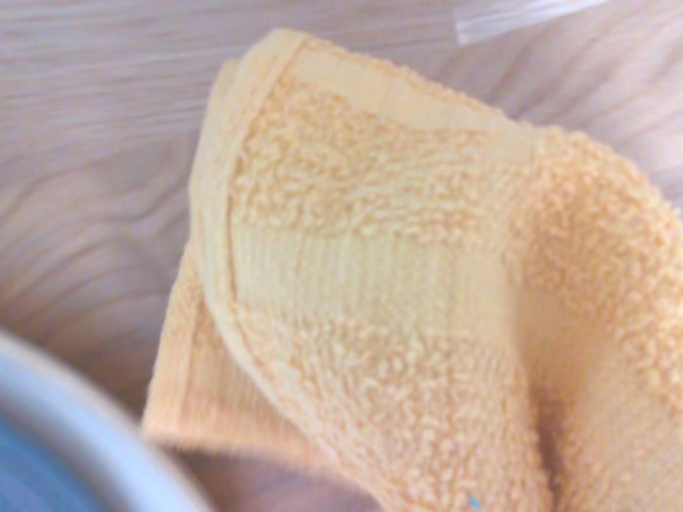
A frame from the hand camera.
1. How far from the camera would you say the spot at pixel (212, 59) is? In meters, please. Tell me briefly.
The depth of the spot at pixel (212, 59) is 0.187 metres.
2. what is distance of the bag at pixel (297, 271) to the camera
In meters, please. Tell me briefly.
I can't spot any bag.
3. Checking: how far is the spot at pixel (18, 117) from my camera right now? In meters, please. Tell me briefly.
In this image, the depth of the spot at pixel (18, 117) is roughly 0.189 metres.
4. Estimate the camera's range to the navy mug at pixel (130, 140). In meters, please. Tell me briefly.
I can't tell, because I don't see any navy mug.
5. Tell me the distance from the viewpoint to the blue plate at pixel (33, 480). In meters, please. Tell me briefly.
The range from the camera to the blue plate at pixel (33, 480) is 0.185 metres.
